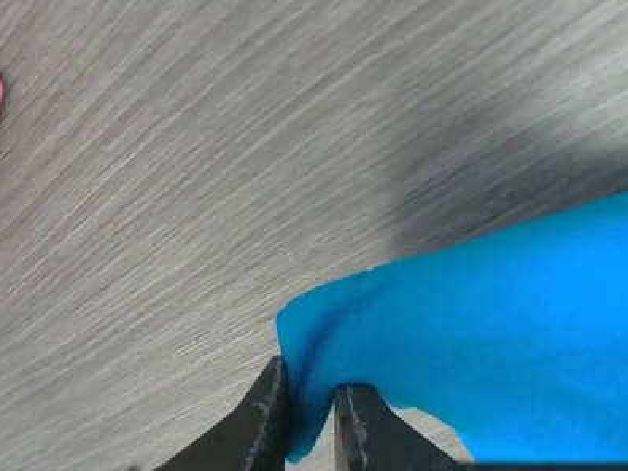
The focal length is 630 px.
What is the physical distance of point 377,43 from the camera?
0.216m

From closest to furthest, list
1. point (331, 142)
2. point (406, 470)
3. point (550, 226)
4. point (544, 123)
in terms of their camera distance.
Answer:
point (406, 470), point (550, 226), point (544, 123), point (331, 142)

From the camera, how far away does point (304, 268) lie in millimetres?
256

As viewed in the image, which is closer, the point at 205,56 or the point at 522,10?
the point at 522,10

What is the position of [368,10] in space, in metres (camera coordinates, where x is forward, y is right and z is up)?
(0.213, 0.018, 0.074)

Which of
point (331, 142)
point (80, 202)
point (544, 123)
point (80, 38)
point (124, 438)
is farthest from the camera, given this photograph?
point (124, 438)

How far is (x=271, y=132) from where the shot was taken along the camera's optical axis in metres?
0.240

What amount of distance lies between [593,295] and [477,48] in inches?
3.40

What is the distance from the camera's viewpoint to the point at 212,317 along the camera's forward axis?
28.1 centimetres

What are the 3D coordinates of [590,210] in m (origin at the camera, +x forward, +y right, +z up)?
(0.186, 0.083, 0.007)

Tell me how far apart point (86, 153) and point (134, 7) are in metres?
0.066

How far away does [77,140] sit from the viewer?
0.892ft

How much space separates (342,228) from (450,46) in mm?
76

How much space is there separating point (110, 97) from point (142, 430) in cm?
17.1

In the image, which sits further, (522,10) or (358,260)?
(358,260)

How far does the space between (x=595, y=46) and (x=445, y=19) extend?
4.7cm

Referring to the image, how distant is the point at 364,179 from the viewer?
234 mm

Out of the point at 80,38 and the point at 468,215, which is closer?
the point at 468,215

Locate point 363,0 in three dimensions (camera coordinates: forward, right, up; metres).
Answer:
(0.212, 0.016, 0.077)

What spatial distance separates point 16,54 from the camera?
266mm

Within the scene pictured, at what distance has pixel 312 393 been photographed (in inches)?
5.57

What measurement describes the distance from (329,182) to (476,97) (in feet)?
0.201

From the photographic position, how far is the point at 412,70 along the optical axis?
0.215 m
